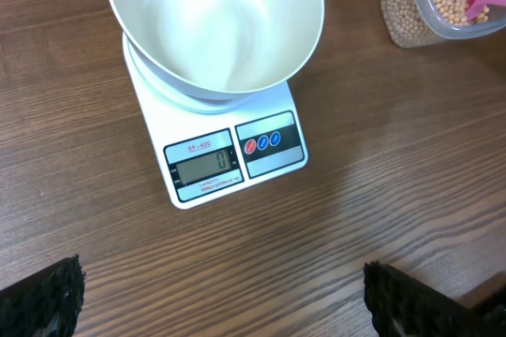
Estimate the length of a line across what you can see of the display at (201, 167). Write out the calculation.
True span ≈ 5.1 cm
Endpoints: (179, 175), (228, 158)
Span in the image = sqrt((228 - 179)^2 + (175 - 158)^2) = 52 px
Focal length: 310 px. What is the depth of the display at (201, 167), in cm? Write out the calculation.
Depth = focal length * true span / span in the image = 310 * 5.1 / 52 = 30.4 cm
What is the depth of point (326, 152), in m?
0.350
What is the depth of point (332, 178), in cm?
34.9
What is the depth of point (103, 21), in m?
0.296
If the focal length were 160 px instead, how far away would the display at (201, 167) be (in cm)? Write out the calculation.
Depth = focal length * true span / span in the image = 160 * 5.1 / 52 = 15.7 cm
